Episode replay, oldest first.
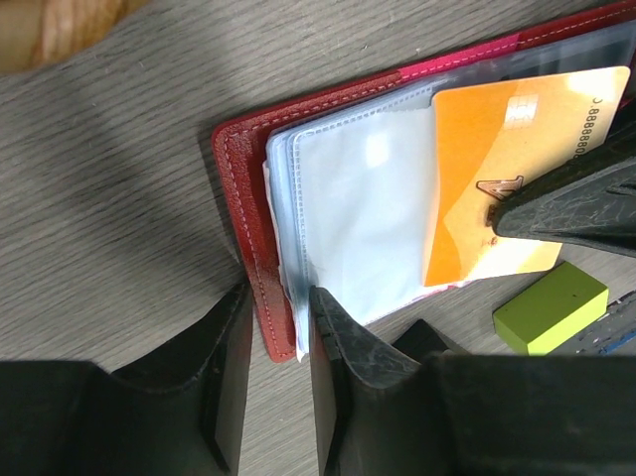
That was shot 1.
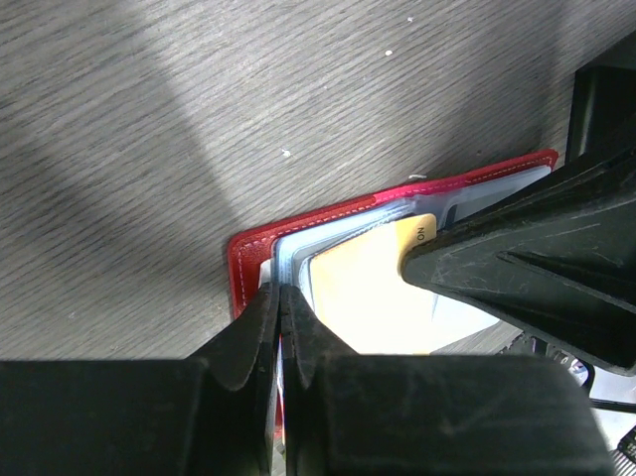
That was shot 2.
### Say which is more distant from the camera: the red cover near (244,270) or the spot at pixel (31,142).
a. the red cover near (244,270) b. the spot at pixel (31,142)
a.

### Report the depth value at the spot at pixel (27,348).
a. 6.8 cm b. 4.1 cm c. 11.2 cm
c.

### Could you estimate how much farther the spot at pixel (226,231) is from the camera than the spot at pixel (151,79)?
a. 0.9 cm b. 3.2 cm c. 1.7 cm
b.

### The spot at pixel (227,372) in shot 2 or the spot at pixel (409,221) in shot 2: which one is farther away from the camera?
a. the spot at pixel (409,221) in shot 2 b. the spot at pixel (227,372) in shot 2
a.

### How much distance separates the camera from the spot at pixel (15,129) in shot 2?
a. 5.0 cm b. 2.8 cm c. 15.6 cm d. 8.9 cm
d.

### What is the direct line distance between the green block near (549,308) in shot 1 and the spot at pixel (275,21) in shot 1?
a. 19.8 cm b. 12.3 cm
a.

